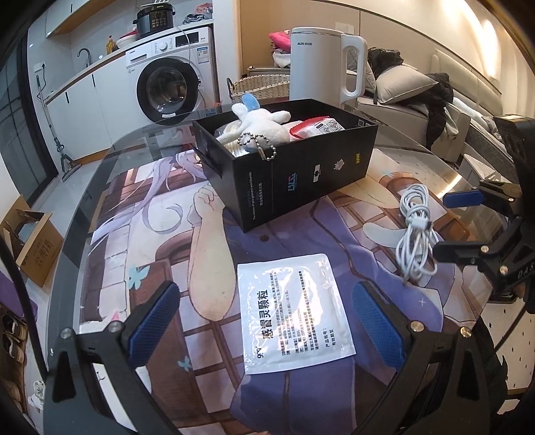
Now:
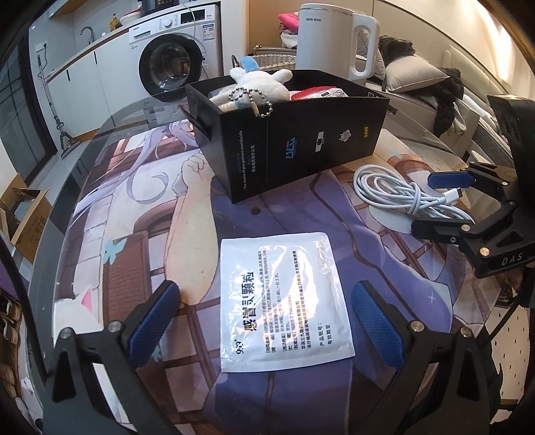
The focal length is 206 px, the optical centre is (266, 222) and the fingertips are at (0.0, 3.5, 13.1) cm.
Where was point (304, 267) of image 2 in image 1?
[308, 284]
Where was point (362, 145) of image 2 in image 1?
[355, 170]
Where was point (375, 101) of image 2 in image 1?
[365, 129]
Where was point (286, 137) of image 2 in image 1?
[288, 173]
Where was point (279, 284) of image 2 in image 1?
[289, 299]
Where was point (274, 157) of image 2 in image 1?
[278, 191]
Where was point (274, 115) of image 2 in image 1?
[278, 157]
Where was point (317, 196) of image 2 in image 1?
[316, 222]
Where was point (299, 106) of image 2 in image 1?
[298, 145]
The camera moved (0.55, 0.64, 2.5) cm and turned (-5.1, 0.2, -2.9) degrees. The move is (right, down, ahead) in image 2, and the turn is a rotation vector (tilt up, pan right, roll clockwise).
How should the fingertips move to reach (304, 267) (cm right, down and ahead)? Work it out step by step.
Match in image 1: (308, 284)
Lens distortion: small
Without the rotation = (308, 284) rotated by (5.1, -0.2, 2.9) degrees = (304, 266)
Parallax in y = 266 − 267 = -1 px, too small to triangulate
Estimated depth ≈ 12.1 cm
Right of the camera = (x − centre x) × depth ÷ focal length = (304 − 266) × 12.1 ÷ 206 = 2.2 cm
Down from the camera = (y − centre y) × depth ÷ focal length = (267 − 222) × 12.1 ÷ 206 = 2.6 cm
From the fingertips = (right, down, depth) − fingertips = (2.2, 2.6, 12.1) − (0.0, 3.5, 13.1) = (2.2, -0.9, -1.0) cm
Between the fingers? maybe
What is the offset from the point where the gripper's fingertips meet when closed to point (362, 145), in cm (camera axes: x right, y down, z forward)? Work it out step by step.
Match in image 1: (355, 170)
Lens distortion: too large to triangulate
Estimated depth ≈ 19.0 cm
Right of the camera ≈ 10.1 cm
Down from the camera ≈ -8.2 cm
From the fingertips = (right, down, depth) − fingertips = (10.1, -8.2, 19.0) − (0.0, 3.5, 13.1) = (10.1, -11.7, 5.9) cm
Between the fingers? no
